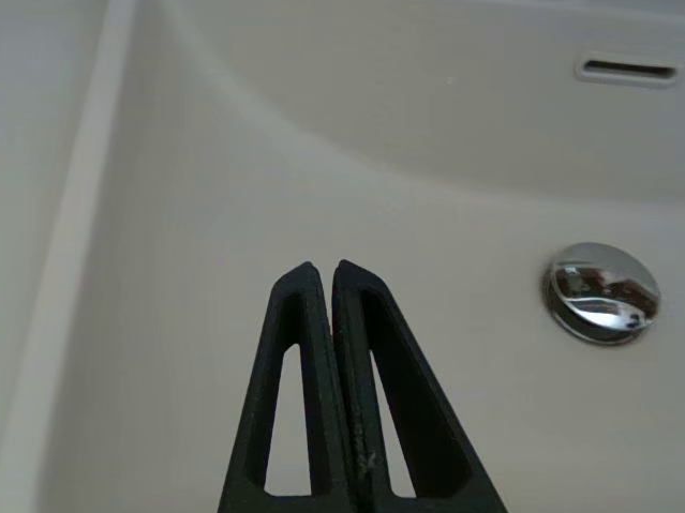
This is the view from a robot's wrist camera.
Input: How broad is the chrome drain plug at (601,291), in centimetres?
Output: I'd estimate 7 centimetres.
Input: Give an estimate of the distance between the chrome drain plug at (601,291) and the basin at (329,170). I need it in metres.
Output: 0.18 metres or so.
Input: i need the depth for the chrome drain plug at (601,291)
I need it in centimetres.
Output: Depth: 42 centimetres.
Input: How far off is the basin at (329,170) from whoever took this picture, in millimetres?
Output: Around 452 millimetres.
